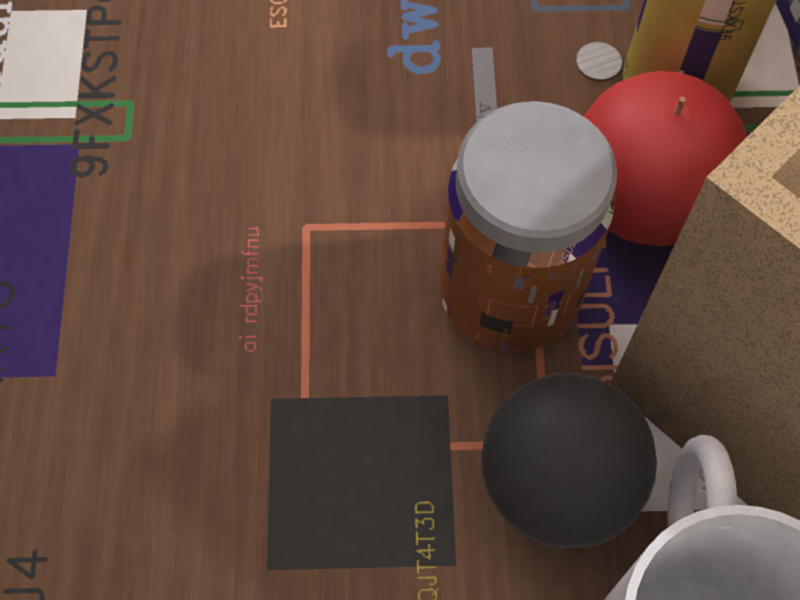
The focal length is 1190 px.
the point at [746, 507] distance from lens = 382 mm
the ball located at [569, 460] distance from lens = 425 mm
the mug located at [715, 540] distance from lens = 412 mm
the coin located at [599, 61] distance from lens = 577 mm
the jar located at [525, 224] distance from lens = 420 mm
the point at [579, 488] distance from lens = 425 mm
